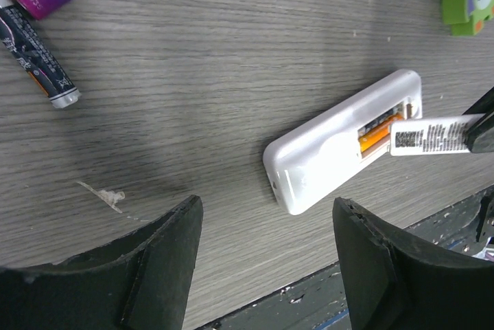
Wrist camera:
the purple battery at 38,13 lateral side relative to the gripper:
left
TCP lateral offset to the orange battery at 377,133 (cm):
6.9 right
remaining stroke from fingertips to the purple battery at 38,13 (cm):
2.0
depth of the orange battery at 377,133 (cm):
19.6
